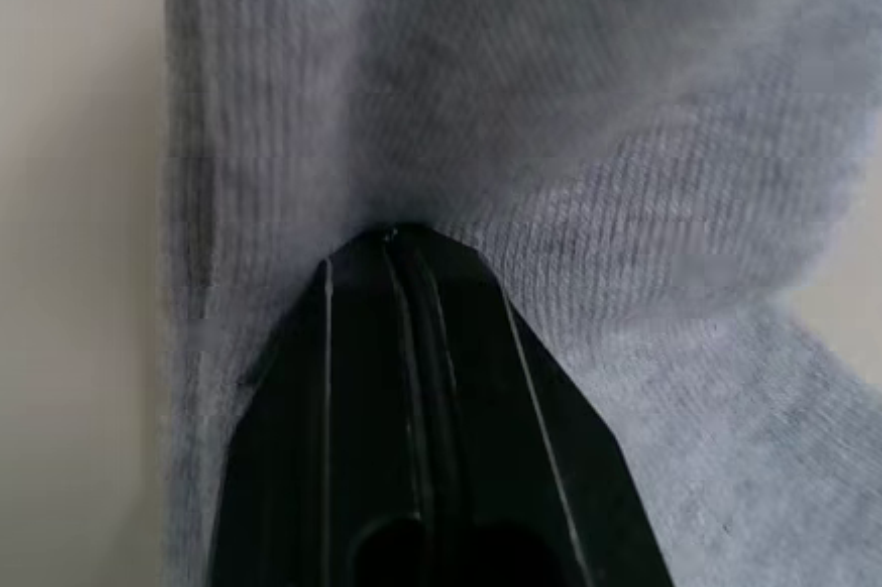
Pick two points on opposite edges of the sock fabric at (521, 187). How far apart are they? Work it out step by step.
True size ≈ 7.6 cm
Endpoints: (170, 187), (848, 187)
Apparent size = 848 − 170 = 678 px
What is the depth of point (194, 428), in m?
0.085
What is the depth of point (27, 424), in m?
0.087
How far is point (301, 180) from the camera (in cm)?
7.4
